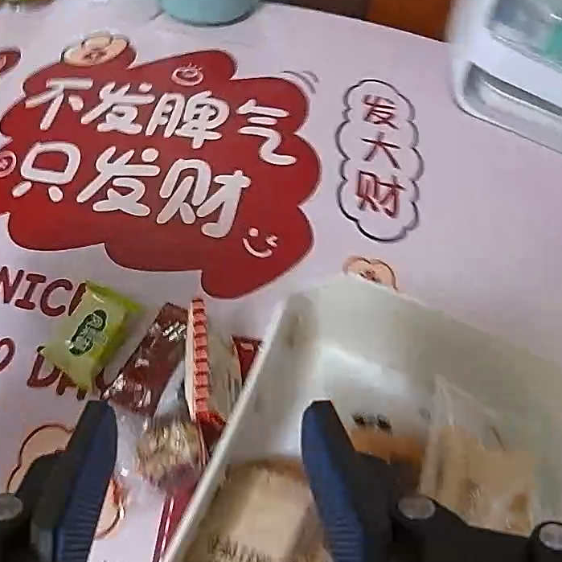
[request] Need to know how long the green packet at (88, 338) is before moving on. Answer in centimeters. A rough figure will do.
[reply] 7
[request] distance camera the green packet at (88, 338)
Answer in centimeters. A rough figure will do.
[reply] 33
